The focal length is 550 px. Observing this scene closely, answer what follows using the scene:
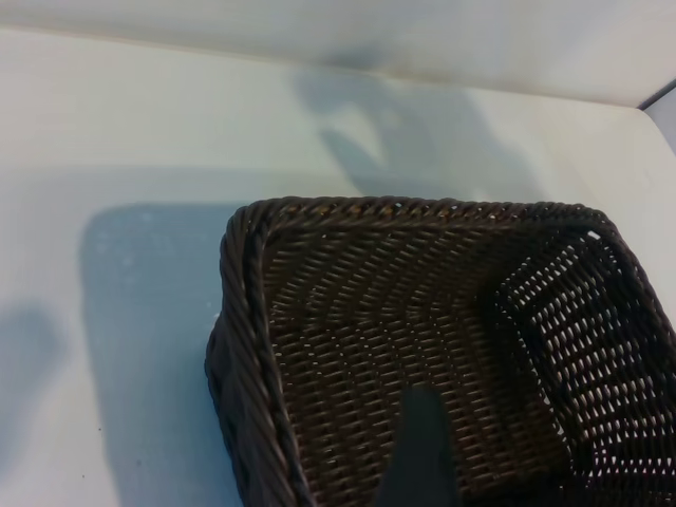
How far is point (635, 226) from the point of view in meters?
0.544

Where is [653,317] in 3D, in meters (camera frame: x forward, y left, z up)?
(0.323, -0.181, -0.045)

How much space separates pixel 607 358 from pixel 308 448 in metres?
0.193

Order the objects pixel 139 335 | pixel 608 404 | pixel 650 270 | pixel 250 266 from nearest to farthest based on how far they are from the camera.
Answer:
pixel 250 266 < pixel 139 335 < pixel 608 404 < pixel 650 270

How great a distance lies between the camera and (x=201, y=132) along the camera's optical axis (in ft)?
1.072

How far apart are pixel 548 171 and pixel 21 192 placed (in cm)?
42.4

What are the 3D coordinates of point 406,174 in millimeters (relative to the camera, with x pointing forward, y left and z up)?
(408, -46, 49)

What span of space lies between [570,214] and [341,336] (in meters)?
0.153

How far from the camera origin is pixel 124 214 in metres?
0.277

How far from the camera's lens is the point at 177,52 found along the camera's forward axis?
347 mm

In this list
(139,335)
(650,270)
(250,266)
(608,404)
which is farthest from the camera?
(650,270)

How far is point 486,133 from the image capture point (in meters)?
0.485

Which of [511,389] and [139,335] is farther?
[511,389]

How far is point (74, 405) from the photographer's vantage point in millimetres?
227

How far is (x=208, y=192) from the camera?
0.310m

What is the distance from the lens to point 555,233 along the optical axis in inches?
12.82

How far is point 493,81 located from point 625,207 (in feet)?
0.619

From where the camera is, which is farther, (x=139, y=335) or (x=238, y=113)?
(x=238, y=113)

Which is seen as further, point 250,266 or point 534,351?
point 534,351

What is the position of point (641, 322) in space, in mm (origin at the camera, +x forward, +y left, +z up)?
(326, -175, -49)

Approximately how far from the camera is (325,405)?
0.917ft

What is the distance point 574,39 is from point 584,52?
0.031m

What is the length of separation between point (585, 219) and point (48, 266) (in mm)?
290
